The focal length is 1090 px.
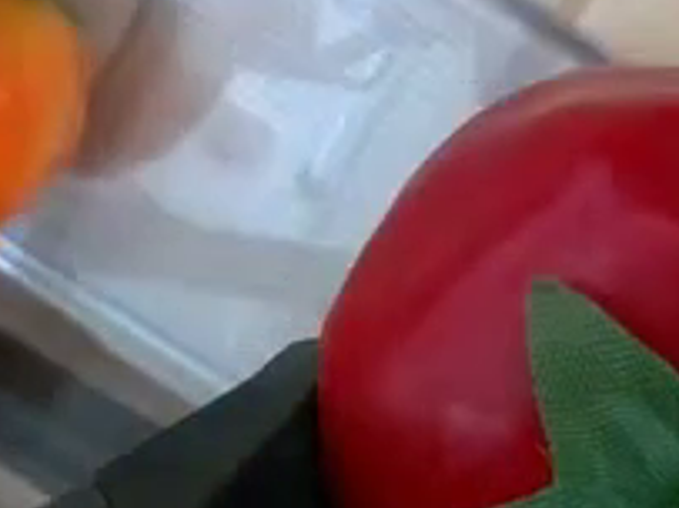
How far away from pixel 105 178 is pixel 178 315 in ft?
0.126

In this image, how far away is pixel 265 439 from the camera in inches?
3.41

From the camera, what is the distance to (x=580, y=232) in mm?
80

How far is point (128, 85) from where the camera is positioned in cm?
27.2

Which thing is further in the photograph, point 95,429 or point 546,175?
point 95,429

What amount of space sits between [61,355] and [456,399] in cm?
23.4

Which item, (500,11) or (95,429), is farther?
(95,429)

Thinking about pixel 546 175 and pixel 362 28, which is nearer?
pixel 546 175

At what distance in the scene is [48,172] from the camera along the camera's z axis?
236mm

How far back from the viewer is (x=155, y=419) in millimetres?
300

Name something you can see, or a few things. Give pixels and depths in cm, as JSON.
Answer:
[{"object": "red tomato", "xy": [673, 372], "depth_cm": 7.6}]

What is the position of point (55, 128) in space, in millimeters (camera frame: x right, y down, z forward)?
(-55, -25, 233)

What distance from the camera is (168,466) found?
0.083 m

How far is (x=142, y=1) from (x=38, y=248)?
0.231 feet

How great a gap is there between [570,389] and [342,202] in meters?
0.189

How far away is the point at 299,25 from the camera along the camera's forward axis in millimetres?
254

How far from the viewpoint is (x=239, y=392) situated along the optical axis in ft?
0.317

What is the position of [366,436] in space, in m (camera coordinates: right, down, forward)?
(0.003, 0.014, 0.089)
